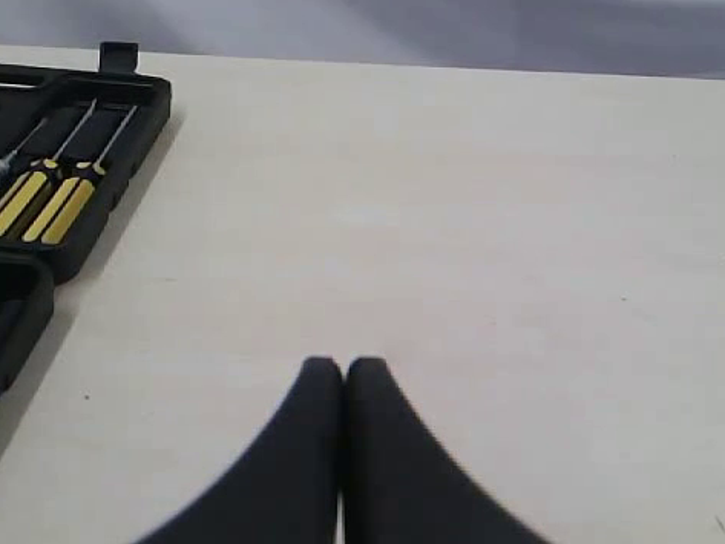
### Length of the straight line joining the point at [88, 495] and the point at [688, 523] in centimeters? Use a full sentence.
Measured point to point, the point at [88, 495] and the point at [688, 523] are 23 cm apart.

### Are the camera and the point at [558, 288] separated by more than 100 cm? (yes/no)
No.

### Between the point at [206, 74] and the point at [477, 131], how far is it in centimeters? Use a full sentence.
From the point at [477, 131] to the point at [206, 74] it is 23 cm.

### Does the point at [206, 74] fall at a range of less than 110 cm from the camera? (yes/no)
Yes.

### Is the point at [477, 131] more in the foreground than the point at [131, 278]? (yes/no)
No.

